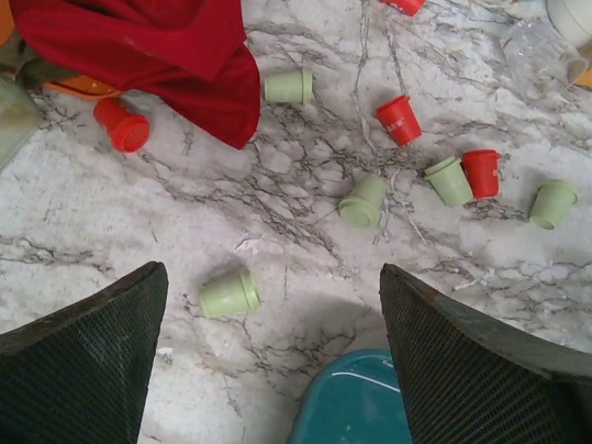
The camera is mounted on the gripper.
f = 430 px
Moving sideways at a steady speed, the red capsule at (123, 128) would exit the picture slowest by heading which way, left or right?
right

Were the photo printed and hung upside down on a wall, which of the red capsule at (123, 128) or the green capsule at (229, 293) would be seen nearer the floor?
the red capsule

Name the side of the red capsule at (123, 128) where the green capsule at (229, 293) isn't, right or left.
left

